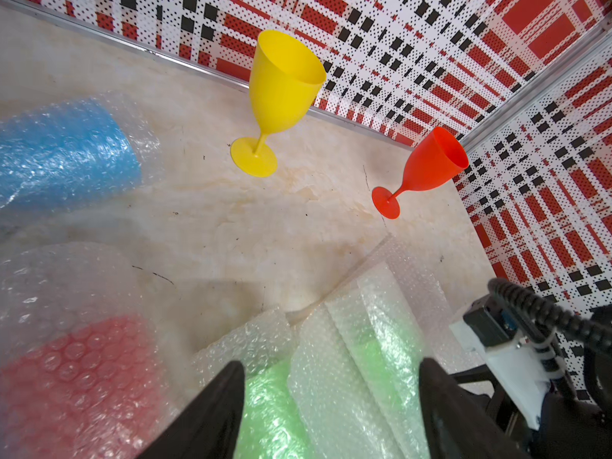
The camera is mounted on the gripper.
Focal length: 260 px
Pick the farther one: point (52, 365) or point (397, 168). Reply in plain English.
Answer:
Point (397, 168) is the farther one.
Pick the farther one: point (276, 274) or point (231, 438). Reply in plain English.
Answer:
Point (276, 274) is the farther one.
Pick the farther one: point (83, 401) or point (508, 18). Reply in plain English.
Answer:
Point (508, 18) is the farther one.
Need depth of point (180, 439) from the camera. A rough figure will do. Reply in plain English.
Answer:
It's roughly 6 cm from the lens.
